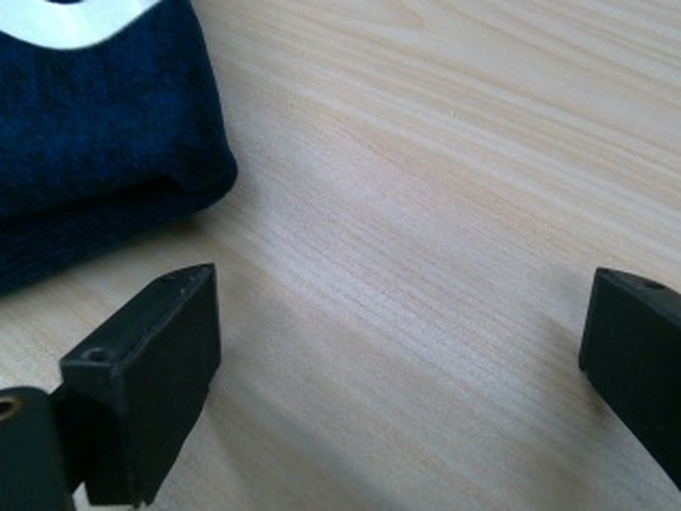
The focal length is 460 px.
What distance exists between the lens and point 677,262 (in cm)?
11.2

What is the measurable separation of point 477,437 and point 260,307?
0.057 m

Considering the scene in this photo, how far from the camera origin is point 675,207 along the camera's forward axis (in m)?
0.120

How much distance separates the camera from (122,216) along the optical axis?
123 mm

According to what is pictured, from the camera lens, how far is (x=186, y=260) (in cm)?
11.9

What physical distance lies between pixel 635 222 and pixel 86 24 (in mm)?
181

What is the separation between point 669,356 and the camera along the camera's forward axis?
0.067 metres

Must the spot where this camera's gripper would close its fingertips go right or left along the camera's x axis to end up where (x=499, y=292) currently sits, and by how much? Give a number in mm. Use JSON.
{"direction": "right", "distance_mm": 26}

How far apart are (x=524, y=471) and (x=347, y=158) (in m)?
0.089

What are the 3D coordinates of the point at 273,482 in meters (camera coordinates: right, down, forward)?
(-0.014, 0.046, 0.094)

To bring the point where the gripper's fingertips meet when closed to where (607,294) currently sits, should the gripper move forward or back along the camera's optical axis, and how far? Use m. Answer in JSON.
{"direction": "back", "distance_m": 0.032}

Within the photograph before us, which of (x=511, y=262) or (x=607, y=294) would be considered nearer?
(x=607, y=294)

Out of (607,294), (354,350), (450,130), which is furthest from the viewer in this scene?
(450,130)

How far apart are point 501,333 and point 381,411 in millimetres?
33

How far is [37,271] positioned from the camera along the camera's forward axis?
0.385 ft

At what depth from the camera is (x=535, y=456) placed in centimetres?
9.4

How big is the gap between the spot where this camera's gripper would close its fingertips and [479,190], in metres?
0.038

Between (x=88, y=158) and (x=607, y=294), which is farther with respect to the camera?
(x=88, y=158)

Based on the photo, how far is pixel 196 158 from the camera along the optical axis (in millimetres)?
117

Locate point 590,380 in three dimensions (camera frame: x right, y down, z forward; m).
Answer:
(0.055, 0.027, 0.099)

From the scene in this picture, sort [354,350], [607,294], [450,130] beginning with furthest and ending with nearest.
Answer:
[450,130] → [354,350] → [607,294]

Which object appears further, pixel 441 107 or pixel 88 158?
pixel 441 107

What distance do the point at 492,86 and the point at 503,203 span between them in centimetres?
4.5

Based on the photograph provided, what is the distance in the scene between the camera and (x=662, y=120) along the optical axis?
135mm

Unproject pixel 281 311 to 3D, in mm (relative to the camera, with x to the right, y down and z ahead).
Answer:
(-14, 13, 111)

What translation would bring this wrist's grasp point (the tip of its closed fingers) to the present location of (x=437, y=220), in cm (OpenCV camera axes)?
(1.3, -1.6, 0.9)

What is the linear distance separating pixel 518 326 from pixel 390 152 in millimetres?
60
